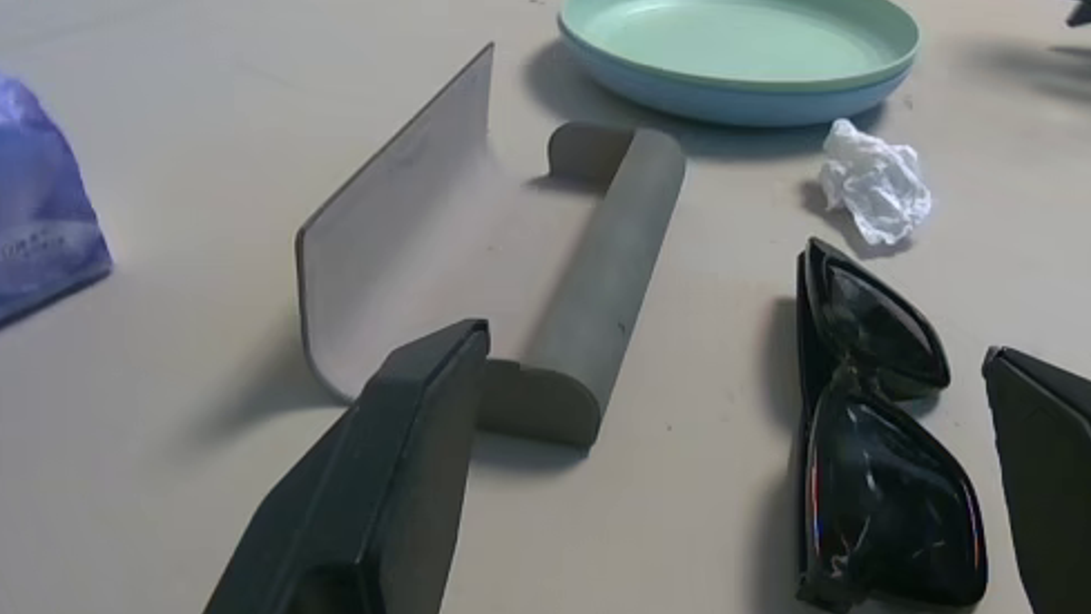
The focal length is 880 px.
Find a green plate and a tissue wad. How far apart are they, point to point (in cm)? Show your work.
Green plate: at (730, 25), depth ≈ 52.1 cm
Tissue wad: at (25, 237), depth ≈ 26.8 cm
Offset in the image plane ≈ 28.0 cm
Depth offset = 52.1 - 26.8 = 25.3 cm
Straight-line distance = sqrt(offset in the image plane^2 + depth offset^2) = sqrt(28.0^2 + 25.3^2) = 37.7 cm
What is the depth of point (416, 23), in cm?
51.1
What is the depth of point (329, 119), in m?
0.41
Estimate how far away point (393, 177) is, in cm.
27.8
